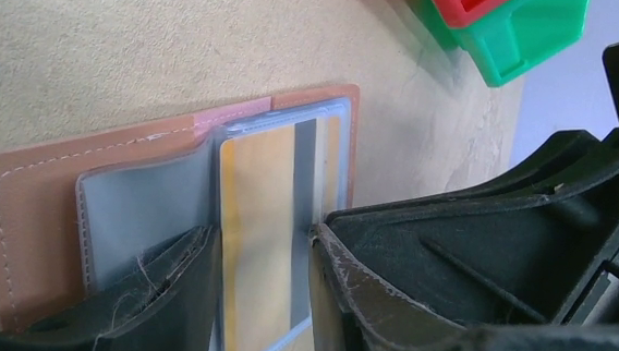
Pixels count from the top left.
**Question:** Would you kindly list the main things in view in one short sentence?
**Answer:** A black gripper, a stitched brown holder with a striped card-like item, a green container and a red object are in view on a pale surface.

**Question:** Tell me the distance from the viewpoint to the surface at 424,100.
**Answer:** Approx. 31.5 centimetres

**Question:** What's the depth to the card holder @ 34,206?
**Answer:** Approx. 9.9 centimetres

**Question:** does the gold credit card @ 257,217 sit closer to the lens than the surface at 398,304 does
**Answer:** No

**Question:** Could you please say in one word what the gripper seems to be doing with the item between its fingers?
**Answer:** Grasping

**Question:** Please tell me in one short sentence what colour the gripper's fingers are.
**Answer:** The gripper's fingers are black.

